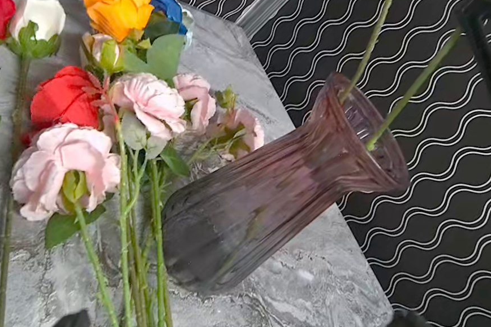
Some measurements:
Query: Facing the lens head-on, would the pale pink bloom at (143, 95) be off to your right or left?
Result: Right.
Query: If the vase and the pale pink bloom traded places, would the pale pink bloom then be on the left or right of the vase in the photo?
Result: Right.
